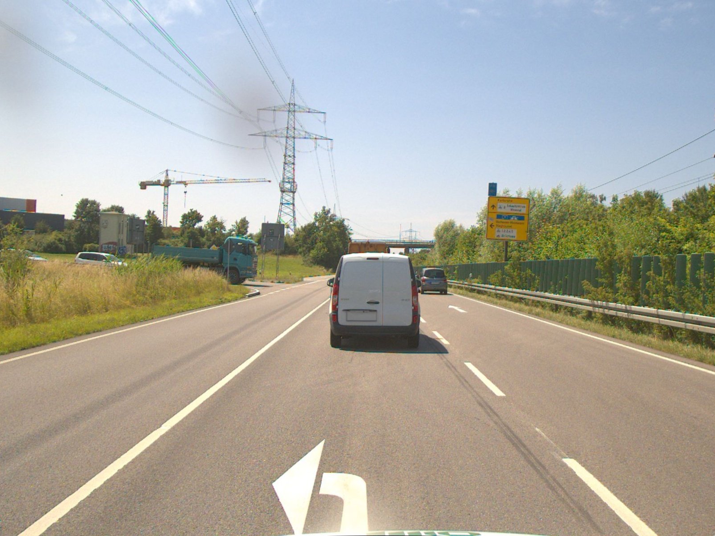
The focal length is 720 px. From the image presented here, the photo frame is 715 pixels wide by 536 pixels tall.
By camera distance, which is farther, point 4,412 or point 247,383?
point 247,383

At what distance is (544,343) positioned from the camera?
1517 centimetres

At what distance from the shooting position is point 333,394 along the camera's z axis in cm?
889

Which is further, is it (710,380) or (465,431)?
(710,380)

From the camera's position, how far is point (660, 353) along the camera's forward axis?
13.5 metres

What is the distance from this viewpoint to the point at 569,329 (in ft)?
62.1

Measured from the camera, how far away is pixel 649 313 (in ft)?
55.1

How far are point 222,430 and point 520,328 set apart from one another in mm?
13315

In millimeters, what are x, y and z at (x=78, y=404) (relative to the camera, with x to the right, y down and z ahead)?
(-3083, 1446, 8113)

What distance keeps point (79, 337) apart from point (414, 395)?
31.7 ft

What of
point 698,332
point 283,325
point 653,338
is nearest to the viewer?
point 698,332

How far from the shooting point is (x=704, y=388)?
9.54 metres

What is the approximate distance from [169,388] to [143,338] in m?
6.68

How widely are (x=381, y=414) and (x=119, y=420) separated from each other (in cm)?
266

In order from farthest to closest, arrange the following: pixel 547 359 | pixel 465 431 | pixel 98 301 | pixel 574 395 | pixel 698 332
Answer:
pixel 98 301, pixel 698 332, pixel 547 359, pixel 574 395, pixel 465 431

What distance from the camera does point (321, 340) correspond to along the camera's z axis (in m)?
15.6

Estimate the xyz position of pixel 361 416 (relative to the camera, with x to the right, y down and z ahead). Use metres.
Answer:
(0.05, 1.48, 7.57)

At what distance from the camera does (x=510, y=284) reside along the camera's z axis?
34.3 m

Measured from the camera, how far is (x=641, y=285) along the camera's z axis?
18.1 meters

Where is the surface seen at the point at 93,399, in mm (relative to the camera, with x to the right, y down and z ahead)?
(-3078, 1459, 8553)

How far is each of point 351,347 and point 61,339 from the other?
19.5ft

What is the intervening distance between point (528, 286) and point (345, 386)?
22.3 meters

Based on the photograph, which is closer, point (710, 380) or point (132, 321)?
point (710, 380)
